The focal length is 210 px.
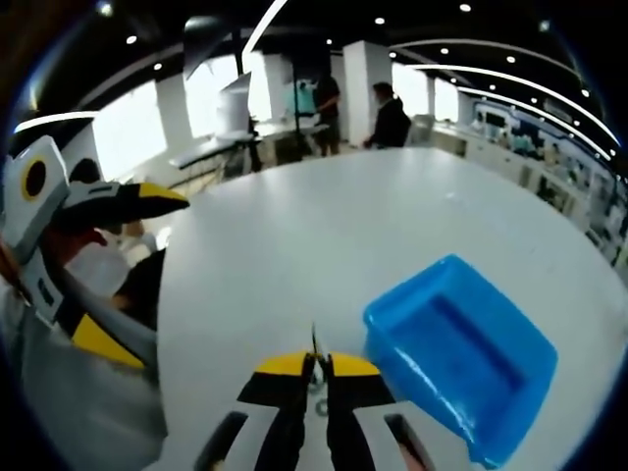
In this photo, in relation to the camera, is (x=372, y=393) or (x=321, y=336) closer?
(x=372, y=393)

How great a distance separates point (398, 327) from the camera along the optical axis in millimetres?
183

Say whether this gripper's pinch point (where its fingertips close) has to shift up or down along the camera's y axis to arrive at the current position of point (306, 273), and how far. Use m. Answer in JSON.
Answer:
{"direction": "up", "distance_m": 0.032}

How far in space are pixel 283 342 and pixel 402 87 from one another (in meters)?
5.198

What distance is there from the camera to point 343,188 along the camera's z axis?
45.8 centimetres

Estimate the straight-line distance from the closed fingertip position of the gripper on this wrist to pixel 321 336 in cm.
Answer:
6.7

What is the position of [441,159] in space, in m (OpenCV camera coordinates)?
(0.521, -0.378, 0.699)

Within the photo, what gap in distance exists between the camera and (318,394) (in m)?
0.143

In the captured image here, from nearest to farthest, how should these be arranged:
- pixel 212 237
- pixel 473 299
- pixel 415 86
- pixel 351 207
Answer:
pixel 473 299 < pixel 212 237 < pixel 351 207 < pixel 415 86

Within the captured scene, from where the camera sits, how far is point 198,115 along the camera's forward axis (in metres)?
2.742

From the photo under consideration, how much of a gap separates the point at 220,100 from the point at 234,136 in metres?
0.311

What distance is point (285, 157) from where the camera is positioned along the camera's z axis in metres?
2.290

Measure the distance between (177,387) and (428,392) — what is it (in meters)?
0.222

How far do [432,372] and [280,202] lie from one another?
0.394 metres

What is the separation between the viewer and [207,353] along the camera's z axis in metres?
0.174

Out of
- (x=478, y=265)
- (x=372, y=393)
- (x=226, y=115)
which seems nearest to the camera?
(x=372, y=393)

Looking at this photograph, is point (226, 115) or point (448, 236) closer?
point (448, 236)

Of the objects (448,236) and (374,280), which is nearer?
(374,280)

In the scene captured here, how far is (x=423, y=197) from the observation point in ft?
1.336

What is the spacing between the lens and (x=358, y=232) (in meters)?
0.319

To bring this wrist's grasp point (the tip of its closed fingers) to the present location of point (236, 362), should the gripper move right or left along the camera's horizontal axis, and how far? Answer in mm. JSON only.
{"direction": "left", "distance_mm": 80}

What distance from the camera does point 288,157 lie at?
88.32 inches

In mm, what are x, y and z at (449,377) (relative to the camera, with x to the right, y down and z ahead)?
(120, 114, 132)

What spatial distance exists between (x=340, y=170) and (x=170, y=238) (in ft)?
1.558

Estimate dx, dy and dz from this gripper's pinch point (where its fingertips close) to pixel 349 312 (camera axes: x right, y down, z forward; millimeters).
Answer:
(31, 3, 82)

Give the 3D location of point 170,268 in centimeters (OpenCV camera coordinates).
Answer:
(-24.3, 3.1, 28.4)

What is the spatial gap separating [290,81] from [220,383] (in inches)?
75.39
